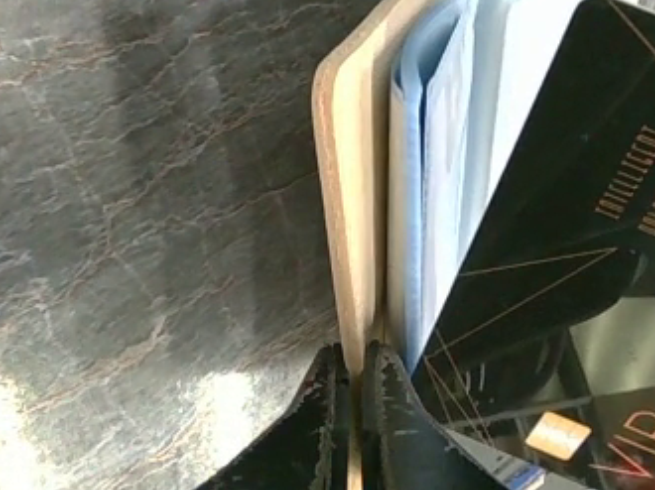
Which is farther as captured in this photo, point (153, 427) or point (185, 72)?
point (153, 427)

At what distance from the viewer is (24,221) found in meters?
0.123

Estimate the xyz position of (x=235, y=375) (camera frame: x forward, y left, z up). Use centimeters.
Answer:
(17.2, 2.0, -2.9)

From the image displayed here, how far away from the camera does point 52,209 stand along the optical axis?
0.413ft

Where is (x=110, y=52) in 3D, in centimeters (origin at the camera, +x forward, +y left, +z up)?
(12.2, 3.3, 3.0)

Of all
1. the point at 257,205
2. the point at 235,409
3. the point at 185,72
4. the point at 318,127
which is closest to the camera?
the point at 318,127

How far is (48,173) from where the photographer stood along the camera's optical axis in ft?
0.403

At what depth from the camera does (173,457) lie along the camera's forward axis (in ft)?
0.551

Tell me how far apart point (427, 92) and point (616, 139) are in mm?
32

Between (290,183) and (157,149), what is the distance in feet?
0.109

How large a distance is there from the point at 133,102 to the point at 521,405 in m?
0.084

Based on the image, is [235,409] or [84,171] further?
[235,409]

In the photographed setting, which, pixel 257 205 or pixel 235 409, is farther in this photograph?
pixel 235 409

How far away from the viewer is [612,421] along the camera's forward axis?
129 mm

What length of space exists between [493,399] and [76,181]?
0.262 feet

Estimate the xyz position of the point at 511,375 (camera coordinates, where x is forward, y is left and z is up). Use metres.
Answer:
(0.132, -0.032, -0.023)

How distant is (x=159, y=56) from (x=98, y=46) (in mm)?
11

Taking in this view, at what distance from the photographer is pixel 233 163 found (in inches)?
5.81

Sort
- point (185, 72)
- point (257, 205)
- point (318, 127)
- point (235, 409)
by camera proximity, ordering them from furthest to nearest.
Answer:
point (235, 409)
point (257, 205)
point (185, 72)
point (318, 127)

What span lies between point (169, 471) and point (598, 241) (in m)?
0.105

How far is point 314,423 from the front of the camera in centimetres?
10.1

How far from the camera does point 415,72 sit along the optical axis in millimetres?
124

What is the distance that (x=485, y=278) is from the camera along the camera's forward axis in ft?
0.414
